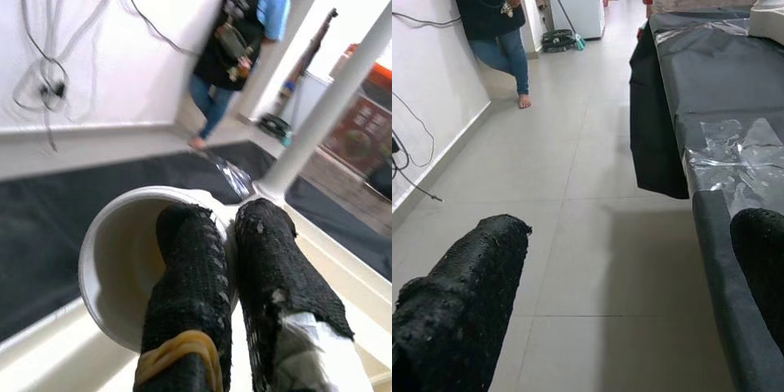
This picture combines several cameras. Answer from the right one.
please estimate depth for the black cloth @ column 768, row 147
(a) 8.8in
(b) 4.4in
(a)
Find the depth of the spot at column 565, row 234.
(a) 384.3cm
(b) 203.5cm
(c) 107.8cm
(c)
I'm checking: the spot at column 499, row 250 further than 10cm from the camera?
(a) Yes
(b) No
(b)
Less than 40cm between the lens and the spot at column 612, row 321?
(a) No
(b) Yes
(a)
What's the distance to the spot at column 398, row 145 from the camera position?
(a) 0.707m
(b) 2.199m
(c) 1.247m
(c)
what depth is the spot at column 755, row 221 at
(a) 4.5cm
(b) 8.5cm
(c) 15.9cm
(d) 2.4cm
(b)
